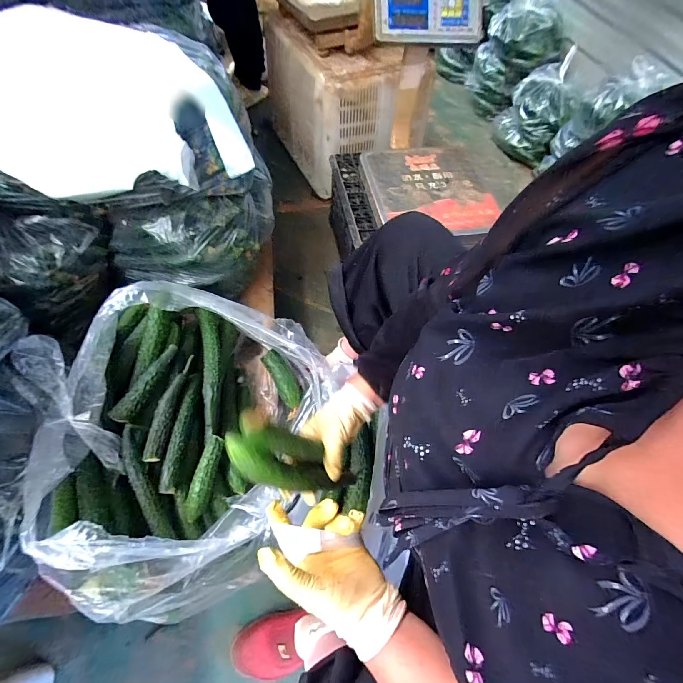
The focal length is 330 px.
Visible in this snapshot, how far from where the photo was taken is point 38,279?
24.70 inches

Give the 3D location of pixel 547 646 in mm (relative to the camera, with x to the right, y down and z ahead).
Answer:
(103, 153, 161)

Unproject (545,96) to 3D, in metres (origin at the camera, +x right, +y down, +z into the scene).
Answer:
(0.824, -0.988, 1.327)

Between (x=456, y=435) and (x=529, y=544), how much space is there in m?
0.069

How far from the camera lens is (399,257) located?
0.536 meters

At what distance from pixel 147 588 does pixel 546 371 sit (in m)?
0.532

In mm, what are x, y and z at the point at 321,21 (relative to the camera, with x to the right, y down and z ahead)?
(-63, -1042, 1080)

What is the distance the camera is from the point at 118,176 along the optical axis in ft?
1.894

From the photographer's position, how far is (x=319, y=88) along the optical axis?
1037 mm

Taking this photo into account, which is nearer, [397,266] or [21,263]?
[397,266]

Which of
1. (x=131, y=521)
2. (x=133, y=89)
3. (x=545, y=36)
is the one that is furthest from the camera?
(x=545, y=36)

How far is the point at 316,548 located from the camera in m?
0.351

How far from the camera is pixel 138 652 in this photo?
0.613m

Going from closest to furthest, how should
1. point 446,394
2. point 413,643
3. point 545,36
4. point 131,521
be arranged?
point 446,394
point 413,643
point 131,521
point 545,36

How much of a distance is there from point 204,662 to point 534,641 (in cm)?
72.5

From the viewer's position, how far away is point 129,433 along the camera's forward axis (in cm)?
53.4

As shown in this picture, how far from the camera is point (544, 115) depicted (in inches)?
53.09

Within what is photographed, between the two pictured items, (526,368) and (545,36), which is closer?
(526,368)

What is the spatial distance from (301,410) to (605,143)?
57.8cm

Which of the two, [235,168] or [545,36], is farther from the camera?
[545,36]

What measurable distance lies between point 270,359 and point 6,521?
0.456 m

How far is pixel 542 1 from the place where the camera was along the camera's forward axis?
5.025 feet

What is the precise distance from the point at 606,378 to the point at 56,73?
0.945 meters
